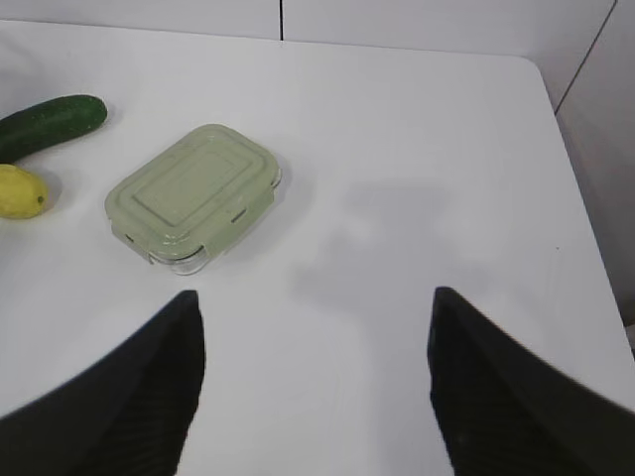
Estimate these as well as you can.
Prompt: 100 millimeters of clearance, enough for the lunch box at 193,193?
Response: No.

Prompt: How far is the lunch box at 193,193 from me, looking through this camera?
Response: 16.4 inches.

